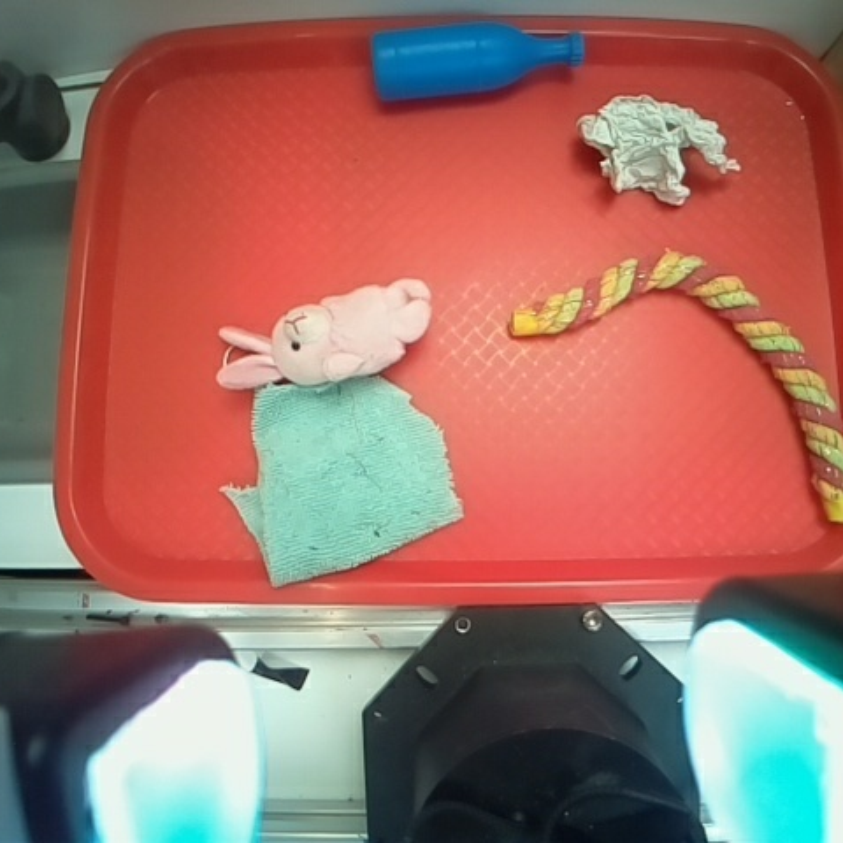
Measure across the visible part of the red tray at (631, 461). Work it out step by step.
Physical size ≈ 25.9 cm
Opposite edges: (471, 99), (476, 603)
Apparent size = √((476 - 471)² + (603 - 99)²) = 504 px
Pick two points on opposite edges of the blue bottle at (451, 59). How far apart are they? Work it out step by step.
Physical size ≈ 11.0 cm
Opposite edges: (375, 68), (584, 46)
Apparent size = √((584 - 375)² + (68 - 46)²) = 210 px
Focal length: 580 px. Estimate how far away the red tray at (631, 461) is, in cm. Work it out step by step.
Distance = focal length · physical size / apparent size = 580 · 25.9 / 504 = 29.8 cm
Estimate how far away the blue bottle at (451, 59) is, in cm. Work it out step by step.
Distance = focal length · physical size / apparent size = 580 · 11.0 / 210 = 30.4 cm
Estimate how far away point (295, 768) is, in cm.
27.5
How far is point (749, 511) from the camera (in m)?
0.28
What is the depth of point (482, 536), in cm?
27.7
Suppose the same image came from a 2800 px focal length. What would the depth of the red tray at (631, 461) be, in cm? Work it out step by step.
Distance = focal length · physical size / apparent size = 2800 · 25.9 / 504 = 143.9 cm
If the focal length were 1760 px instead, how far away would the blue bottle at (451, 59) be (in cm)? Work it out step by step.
Distance = focal length · physical size / apparent size = 1760 · 11.0 / 210 = 92.2 cm
